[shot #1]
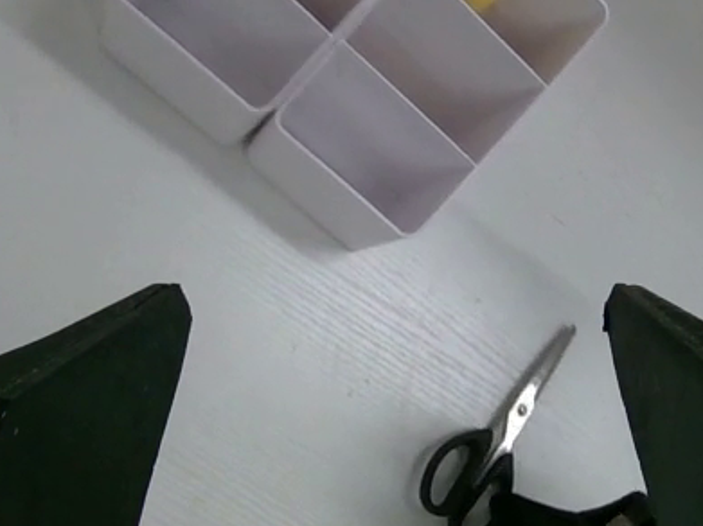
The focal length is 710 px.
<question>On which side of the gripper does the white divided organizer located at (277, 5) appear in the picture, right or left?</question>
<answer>left</answer>
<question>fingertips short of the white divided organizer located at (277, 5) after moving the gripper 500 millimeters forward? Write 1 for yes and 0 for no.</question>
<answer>0</answer>
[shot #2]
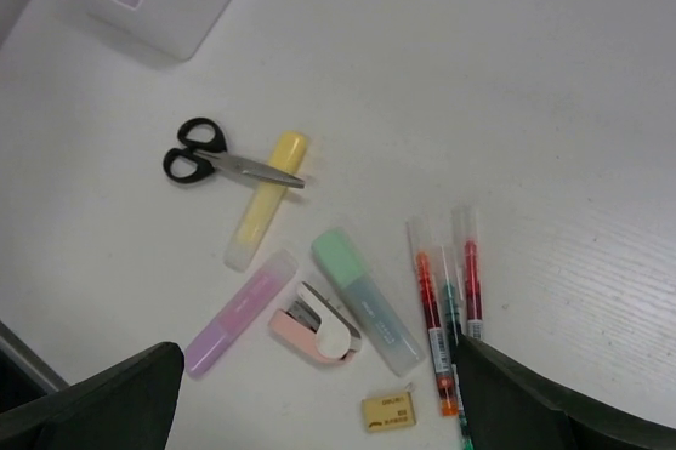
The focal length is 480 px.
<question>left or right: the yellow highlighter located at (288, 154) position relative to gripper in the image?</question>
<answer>left</answer>
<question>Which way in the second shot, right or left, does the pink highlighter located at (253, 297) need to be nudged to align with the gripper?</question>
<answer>right</answer>
